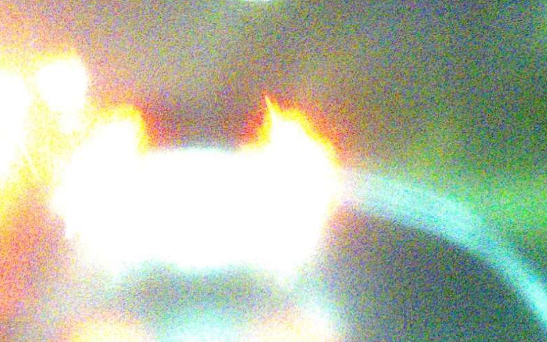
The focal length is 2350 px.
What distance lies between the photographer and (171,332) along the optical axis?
1568cm

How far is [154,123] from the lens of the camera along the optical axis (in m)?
15.9

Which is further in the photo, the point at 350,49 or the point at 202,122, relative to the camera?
the point at 350,49

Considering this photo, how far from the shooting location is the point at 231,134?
1581cm

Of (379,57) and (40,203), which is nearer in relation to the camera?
(40,203)

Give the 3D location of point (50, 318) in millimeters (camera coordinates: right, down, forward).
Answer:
(-1469, 961, 15513)

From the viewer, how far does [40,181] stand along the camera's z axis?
1580cm

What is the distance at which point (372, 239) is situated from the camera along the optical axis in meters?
15.7

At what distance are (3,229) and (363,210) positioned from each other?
7.89 feet

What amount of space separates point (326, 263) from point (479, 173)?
104 feet

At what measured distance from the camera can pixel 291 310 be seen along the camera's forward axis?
616 inches

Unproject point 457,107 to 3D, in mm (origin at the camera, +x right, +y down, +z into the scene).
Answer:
(3834, -1299, 48806)

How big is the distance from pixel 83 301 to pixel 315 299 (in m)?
1.58

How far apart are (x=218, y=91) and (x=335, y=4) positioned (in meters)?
43.8

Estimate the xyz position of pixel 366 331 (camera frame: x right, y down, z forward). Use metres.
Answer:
(0.58, 0.99, 14.70)

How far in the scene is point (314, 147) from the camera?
15.9m

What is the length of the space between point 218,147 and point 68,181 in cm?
103

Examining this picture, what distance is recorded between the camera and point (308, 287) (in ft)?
51.7

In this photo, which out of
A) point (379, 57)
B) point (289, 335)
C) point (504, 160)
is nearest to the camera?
point (289, 335)

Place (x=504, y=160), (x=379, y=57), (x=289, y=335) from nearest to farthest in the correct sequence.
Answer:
(x=289, y=335) → (x=504, y=160) → (x=379, y=57)

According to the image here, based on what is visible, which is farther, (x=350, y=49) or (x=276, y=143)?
(x=350, y=49)

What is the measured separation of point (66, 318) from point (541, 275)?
4863mm

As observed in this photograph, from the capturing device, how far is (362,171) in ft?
52.0
